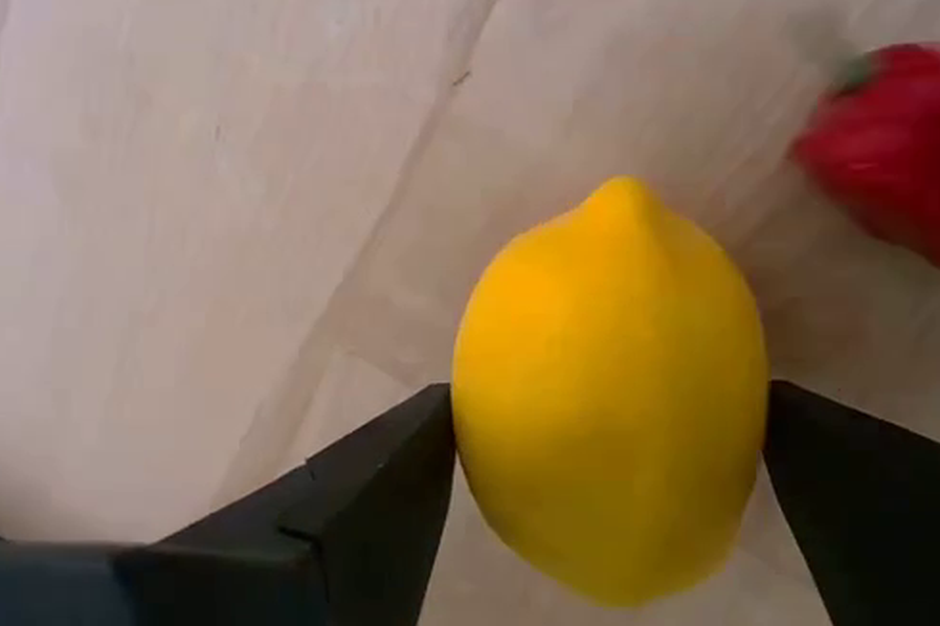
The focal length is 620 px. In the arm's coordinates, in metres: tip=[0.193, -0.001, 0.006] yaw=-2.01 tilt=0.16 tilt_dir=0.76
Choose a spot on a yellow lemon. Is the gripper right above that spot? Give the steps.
Yellow lemon: at (611, 391)
Going straight down, the gripper lands at: (604, 419)
Offset right in the image ≈ 0.002 m
Offset up in the image ≈ 0.014 m
Image right, in the arm's axes = (cos(yaw), sin(yaw)) = (cos(-2.01), sin(-2.01)) = (-0.425, -0.905)
Image up, in the arm's axes = (-sin(yaw), cos(yaw)) = (0.905, -0.425)
Move = offset right * image right + offset up * image up = 0.002 * (-0.425, -0.905) + 0.014 * (0.905, -0.425) = (0.012, -0.008) m
Goal = tip + move = (0.193, -0.001) + (0.012, -0.008) = (0.205, -0.009) m
Distance to move = sqrt(0.012^2 + (-0.008)^2) = 0.014 m
Lined up (within 0.02 m)? 0.014 < 0.02, so yes
